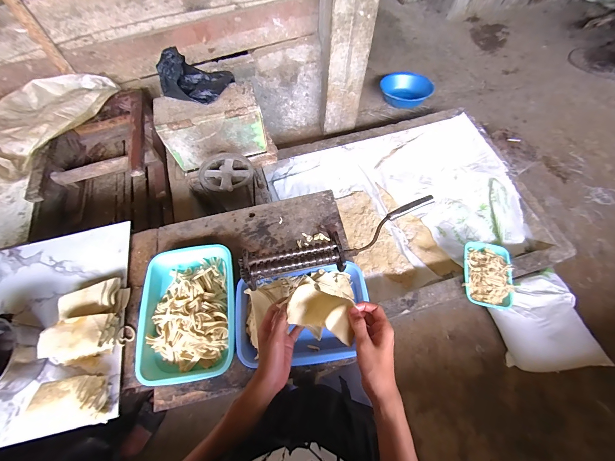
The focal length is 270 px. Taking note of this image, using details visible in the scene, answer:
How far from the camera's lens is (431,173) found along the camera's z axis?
1.80 metres

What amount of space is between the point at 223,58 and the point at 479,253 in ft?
5.62

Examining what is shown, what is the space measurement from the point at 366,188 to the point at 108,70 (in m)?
1.54

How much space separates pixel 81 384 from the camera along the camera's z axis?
54.4 cm

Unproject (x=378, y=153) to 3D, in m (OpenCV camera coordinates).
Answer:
(0.482, -0.521, 1.816)

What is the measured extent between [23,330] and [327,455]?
694 mm

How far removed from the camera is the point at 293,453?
0.35 meters

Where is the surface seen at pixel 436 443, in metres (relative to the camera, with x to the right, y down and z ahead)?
(0.618, 1.019, 1.277)

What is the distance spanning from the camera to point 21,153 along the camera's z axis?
112.3 centimetres

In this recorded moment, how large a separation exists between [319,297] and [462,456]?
1.38 metres

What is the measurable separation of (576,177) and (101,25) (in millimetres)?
2926

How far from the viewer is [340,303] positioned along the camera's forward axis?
1.504 feet

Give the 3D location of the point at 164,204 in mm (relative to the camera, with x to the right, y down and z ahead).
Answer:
(-661, -122, 1234)

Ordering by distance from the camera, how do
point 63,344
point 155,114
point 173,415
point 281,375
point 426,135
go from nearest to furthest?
point 281,375
point 63,344
point 155,114
point 173,415
point 426,135

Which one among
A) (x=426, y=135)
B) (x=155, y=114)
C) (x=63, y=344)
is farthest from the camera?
(x=426, y=135)

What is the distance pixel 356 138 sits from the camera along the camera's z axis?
1716 millimetres

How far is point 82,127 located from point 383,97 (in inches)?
80.77

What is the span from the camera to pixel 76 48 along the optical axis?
1269 mm

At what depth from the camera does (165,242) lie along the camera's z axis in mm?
758

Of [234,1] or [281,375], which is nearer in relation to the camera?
[281,375]

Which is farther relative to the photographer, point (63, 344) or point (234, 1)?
point (234, 1)

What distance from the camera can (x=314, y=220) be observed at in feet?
2.52

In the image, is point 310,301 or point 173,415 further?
point 173,415
